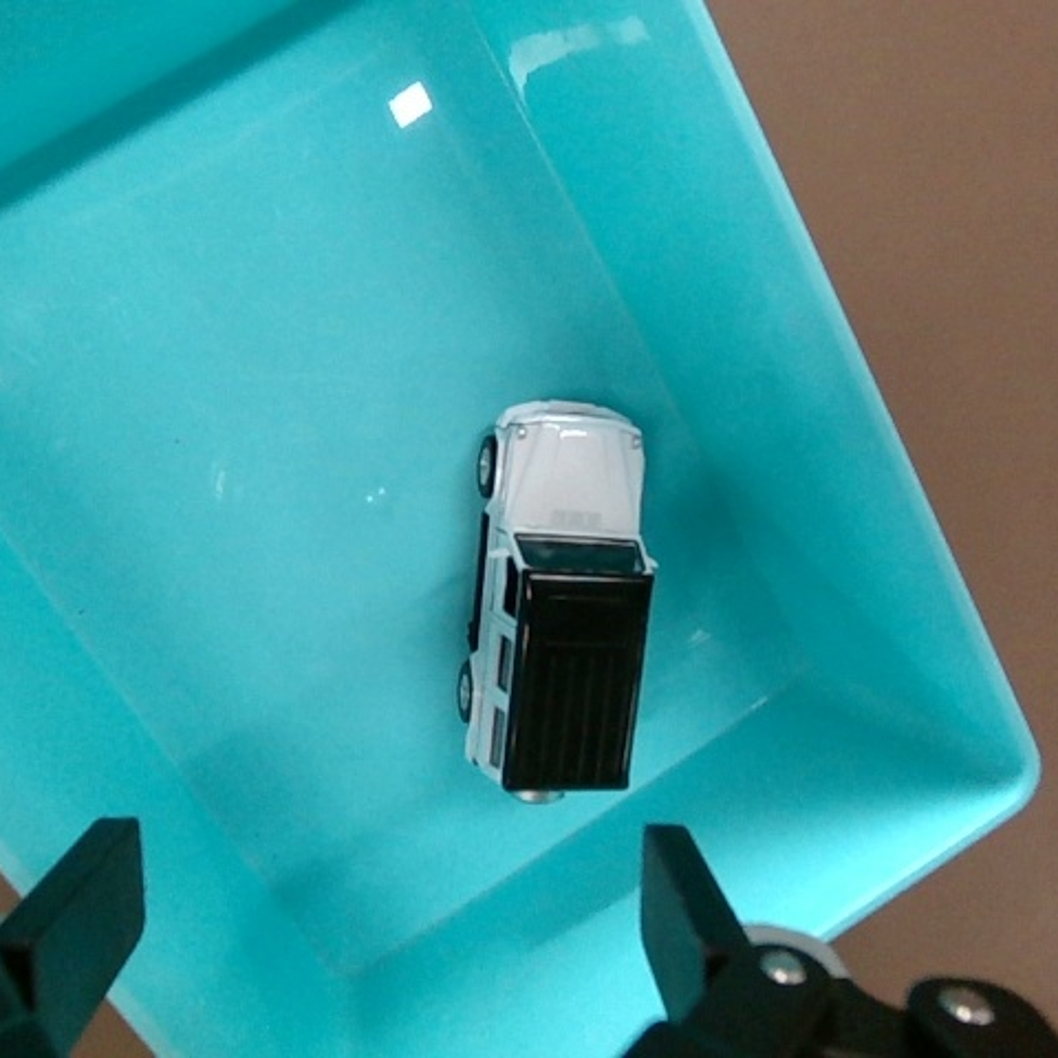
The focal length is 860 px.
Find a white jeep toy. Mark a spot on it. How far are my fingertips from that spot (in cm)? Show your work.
Where the fingertips would meet: pixel (400, 843), depth ≈ 16.4 cm
White jeep toy: pixel (547, 688), depth ≈ 26.4 cm
Ahead = object depth - fingertip depth = 26.4 - 16.4 = 10.0 cm
Right of the fingertips ≈ 3.9 cm
Down from the fingertips ≈ -1.2 cm
Distance = √(ahead² + right² + down²) = √(10.0² + 3.9² + (-1.2)²) = 10.8 cm
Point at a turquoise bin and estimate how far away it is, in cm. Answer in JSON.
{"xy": [150, 307], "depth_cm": 27.1}
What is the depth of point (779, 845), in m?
0.276
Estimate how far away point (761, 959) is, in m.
0.107
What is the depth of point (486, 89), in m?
0.280
